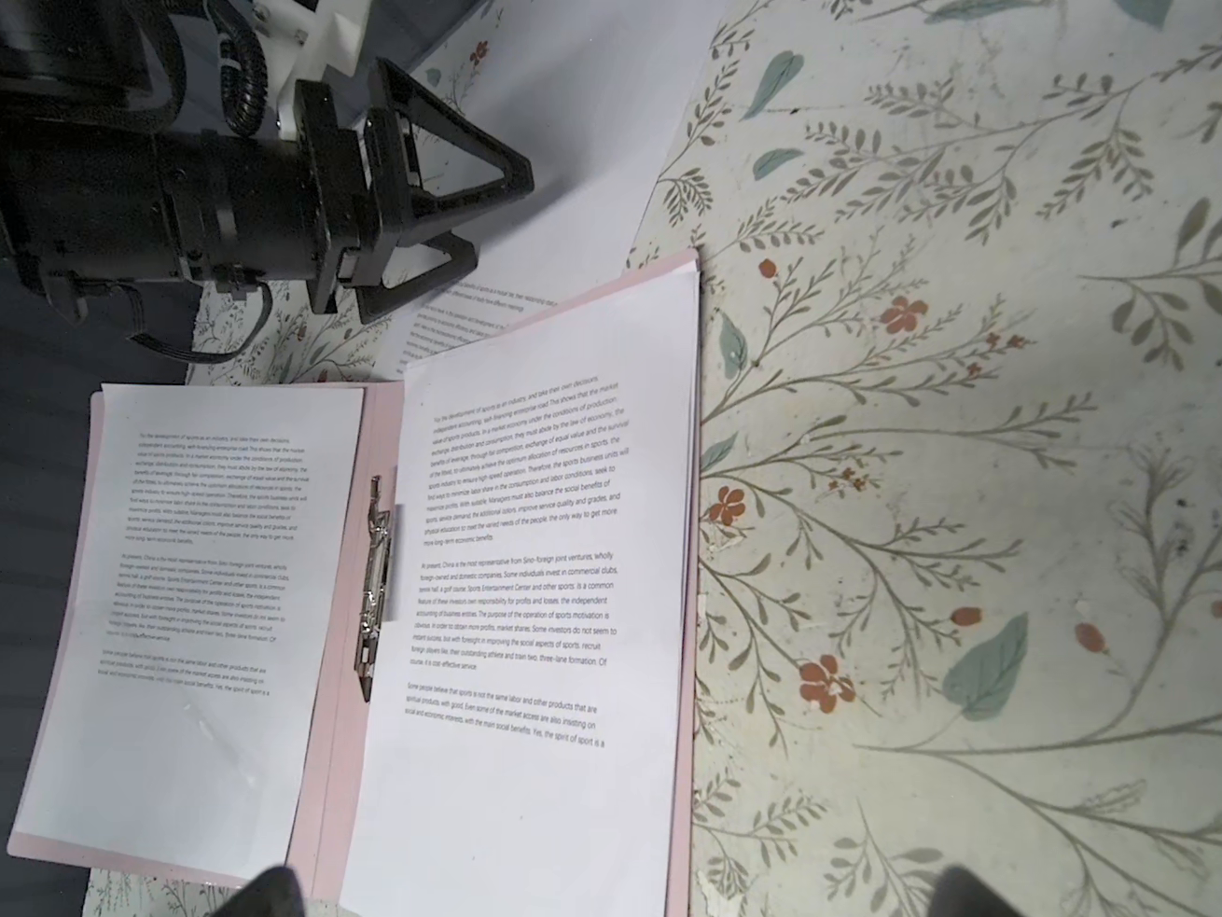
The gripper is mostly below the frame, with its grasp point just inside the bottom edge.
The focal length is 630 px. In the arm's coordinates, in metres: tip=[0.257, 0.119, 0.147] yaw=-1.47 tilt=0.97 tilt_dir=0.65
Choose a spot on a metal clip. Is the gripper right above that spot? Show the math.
Metal clip: pixel (380, 515)
Spot straight below the gripper: (875, 825)
Offset right in the image ~ -0.265 m
Offset up in the image ~ 0.154 m
Image right, in the arm's axes = (cos(yaw), sin(yaw)) = (cos(-1.47), sin(-1.47)) = (0.101, -0.995)
Image up, in the arm's axes = (-sin(yaw), cos(yaw)) = (0.995, 0.101)
Move = offset right * image right + offset up * image up = -0.265 * (0.101, -0.995) + 0.154 * (0.995, 0.101) = (0.126, 0.279) m
New position = tip + move = (0.257, 0.119) + (0.126, 0.279) = (0.383, 0.398) m
Length of the move = sqrt(0.126**2 + 0.279**2) = 0.306 m
Lined up (within 0.02 m)? 0.306 >= 0.02, so no
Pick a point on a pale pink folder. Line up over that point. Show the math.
Pale pink folder: pixel (342, 713)
Spot straight below the gripper: (875, 825)
Offset right in the image ~ -0.310 m
Offset up in the image ~ 0.047 m
Image right, in the arm's axes = (cos(yaw), sin(yaw)) = (cos(-1.47), sin(-1.47)) = (0.101, -0.995)
Image up, in the arm's axes = (-sin(yaw), cos(yaw)) = (0.995, 0.101)
Move = offset right * image right + offset up * image up = -0.310 * (0.101, -0.995) + 0.047 * (0.995, 0.101) = (0.015, 0.313) m
New position = tip + move = (0.257, 0.119) + (0.015, 0.313) = (0.272, 0.432) m
Length of the move = sqrt(0.015**2 + 0.313**2) = 0.313 m
Lined up before the move (within 0.02 m)? 0.313 >= 0.02, so no
